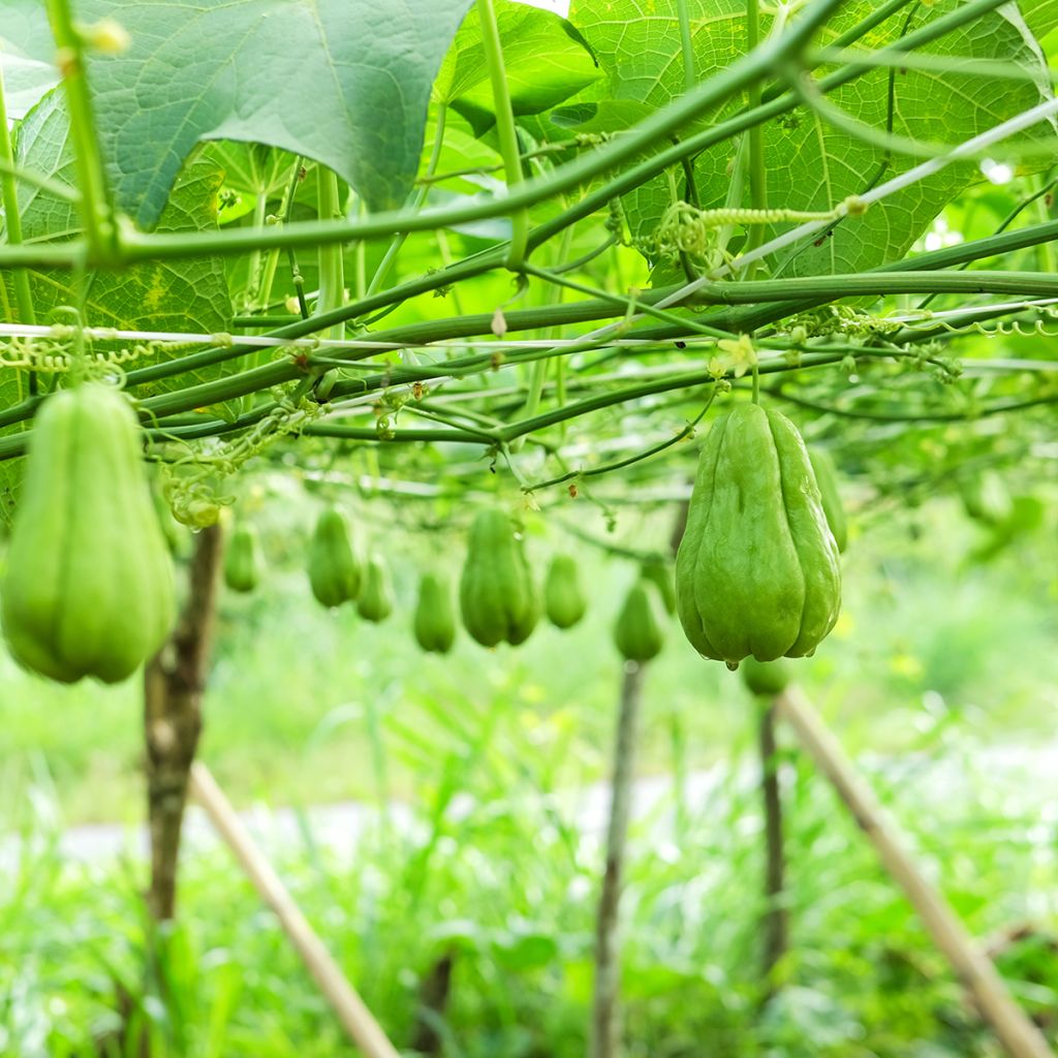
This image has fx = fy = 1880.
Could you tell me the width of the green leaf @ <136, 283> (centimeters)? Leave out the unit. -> 20
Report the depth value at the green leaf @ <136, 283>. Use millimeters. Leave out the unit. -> 1182
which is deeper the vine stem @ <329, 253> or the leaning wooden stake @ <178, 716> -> leaning wooden stake
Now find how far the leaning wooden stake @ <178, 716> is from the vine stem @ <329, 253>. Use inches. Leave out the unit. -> 55
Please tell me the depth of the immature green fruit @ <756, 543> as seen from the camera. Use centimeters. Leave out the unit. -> 99
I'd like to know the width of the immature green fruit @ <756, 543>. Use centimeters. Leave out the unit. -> 8
